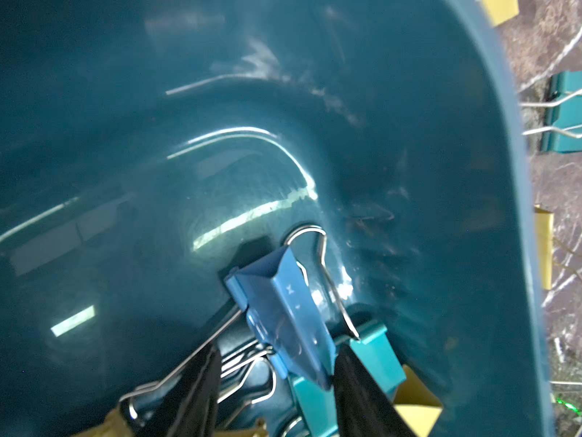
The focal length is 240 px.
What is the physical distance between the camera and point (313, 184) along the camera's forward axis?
0.343ft

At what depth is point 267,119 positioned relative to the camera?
9.0 cm

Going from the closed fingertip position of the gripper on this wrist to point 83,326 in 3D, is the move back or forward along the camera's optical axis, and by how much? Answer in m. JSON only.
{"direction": "back", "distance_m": 0.019}

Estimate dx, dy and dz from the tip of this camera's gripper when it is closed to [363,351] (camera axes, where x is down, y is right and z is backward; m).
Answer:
(0.006, 0.039, -0.019)

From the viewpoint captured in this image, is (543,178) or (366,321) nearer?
(366,321)

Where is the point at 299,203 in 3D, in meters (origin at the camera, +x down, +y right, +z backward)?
(-0.006, 0.003, -0.104)

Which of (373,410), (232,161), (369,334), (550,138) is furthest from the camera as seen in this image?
(550,138)

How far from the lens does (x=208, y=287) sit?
91mm

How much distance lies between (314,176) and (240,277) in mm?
49

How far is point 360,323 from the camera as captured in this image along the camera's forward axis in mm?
119

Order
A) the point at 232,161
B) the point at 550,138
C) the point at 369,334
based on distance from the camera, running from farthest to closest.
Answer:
the point at 550,138 → the point at 369,334 → the point at 232,161

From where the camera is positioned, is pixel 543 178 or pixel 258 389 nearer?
pixel 258 389

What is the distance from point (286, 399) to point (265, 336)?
41 millimetres

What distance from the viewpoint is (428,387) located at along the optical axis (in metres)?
0.12

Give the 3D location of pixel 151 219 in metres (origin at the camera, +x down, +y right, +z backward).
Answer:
(0.000, -0.047, -0.079)

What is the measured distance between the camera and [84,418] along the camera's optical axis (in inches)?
3.13

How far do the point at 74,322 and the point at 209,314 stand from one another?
0.04 metres

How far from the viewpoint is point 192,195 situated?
0.08 meters

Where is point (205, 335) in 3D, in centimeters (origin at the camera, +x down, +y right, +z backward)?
(4.3, -3.4, -9.4)

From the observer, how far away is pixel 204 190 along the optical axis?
0.09 m

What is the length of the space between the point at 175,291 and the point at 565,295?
335 mm

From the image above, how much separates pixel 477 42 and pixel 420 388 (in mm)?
126

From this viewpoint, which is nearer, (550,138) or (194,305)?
(194,305)

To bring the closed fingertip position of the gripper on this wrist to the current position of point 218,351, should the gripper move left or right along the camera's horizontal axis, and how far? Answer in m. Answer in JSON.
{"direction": "left", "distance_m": 0.020}

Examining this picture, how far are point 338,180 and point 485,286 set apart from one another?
0.06 meters

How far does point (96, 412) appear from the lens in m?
0.08

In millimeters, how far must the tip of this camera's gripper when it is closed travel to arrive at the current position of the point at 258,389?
24
